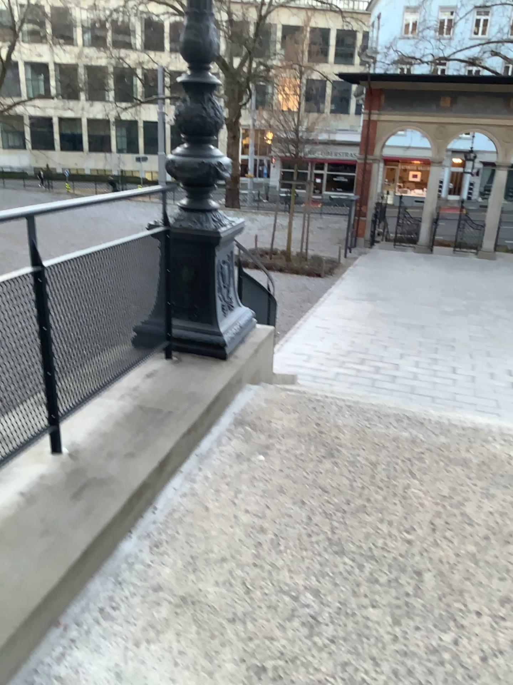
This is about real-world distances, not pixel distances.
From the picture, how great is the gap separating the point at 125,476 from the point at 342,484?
3.14ft

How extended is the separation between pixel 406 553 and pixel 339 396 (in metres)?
1.41

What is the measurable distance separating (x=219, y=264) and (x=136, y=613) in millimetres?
2174

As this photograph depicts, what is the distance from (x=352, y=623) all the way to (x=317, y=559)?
31cm

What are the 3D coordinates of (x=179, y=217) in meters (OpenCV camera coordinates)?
(-0.45, -0.69, 3.30)

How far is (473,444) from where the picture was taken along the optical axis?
9.60ft

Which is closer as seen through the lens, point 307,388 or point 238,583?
point 238,583

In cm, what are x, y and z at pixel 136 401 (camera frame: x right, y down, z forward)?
(-60, 33, 284)

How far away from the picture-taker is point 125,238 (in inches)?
108

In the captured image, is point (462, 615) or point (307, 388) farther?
point (307, 388)

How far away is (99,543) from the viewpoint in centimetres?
202

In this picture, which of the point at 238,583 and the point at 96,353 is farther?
the point at 96,353

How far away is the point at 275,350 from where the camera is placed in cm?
423

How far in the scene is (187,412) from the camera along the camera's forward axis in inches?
110

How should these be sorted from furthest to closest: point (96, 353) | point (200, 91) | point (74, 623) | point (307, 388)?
1. point (307, 388)
2. point (200, 91)
3. point (96, 353)
4. point (74, 623)

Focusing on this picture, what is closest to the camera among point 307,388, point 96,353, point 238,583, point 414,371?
point 238,583

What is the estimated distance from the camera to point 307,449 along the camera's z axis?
2.81 metres

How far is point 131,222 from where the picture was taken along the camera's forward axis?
2775 millimetres

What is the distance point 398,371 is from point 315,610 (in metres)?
2.35

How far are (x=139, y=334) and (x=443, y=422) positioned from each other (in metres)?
1.75

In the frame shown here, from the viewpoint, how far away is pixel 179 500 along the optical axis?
2.38 m

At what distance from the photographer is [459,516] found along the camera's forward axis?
2.36m

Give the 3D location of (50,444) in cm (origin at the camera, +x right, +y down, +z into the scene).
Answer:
(-79, 42, 219)
